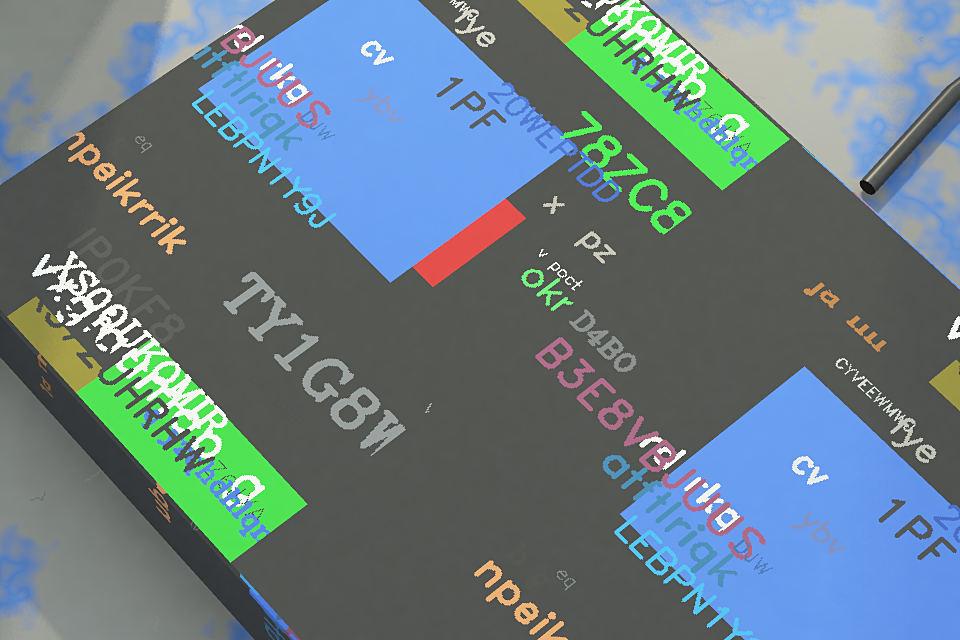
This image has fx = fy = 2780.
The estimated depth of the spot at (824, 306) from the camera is 24.2 inches.
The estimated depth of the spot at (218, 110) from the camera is 25.1 inches.
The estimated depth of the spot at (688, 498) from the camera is 23.3 inches.
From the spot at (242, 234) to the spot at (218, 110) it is 1.3 inches.
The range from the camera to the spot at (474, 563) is 22.9 inches.
